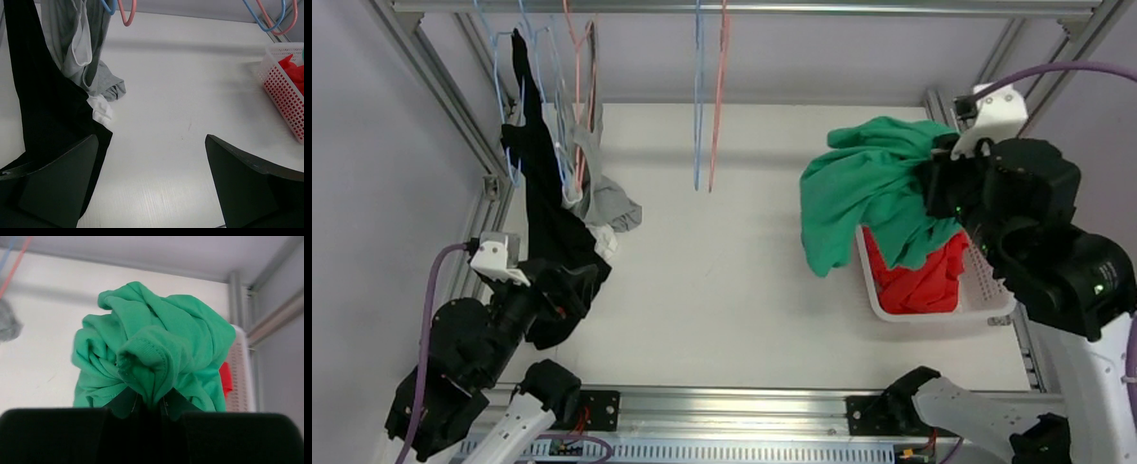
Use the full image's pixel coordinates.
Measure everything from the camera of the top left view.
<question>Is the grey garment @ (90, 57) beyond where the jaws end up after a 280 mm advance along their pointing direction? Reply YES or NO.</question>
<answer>NO.</answer>
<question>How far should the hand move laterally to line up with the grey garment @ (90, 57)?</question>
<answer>Close to 101 mm left.</answer>
